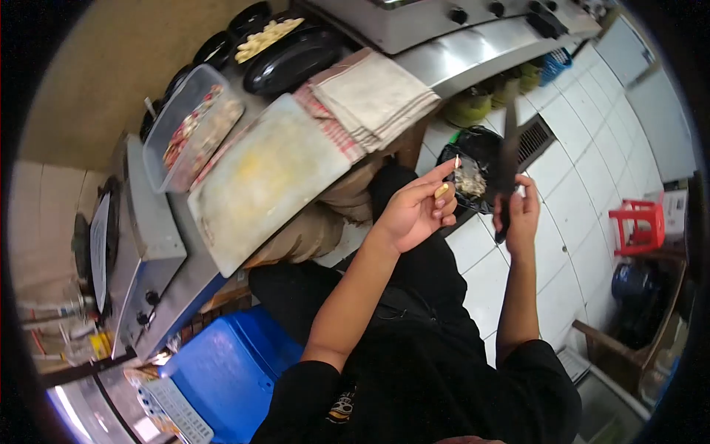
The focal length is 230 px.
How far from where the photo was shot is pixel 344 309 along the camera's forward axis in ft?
1.113

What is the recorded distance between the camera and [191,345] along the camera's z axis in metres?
0.599

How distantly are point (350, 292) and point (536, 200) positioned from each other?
32.9 centimetres

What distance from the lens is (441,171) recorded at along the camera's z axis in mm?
306

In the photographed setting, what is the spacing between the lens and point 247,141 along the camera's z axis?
1.325ft

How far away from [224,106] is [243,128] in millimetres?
77

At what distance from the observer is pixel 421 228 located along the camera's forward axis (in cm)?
31.9

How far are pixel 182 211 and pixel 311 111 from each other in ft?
1.251

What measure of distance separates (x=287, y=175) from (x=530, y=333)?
1.743 ft

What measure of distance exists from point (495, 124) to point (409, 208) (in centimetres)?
100.7

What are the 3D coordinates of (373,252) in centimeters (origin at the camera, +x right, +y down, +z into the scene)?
(2.8, 3.3, 32.4)

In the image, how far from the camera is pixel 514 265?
1.048 ft

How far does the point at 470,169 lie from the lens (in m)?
0.879

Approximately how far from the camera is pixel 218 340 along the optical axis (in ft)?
1.886

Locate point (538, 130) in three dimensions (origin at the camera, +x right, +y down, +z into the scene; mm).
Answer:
(1048, -561, 873)

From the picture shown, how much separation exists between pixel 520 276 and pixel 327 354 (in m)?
0.350

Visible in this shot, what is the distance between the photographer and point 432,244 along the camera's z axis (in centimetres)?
51.8

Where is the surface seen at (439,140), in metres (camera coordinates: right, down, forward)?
(0.516, -0.536, 1.221)
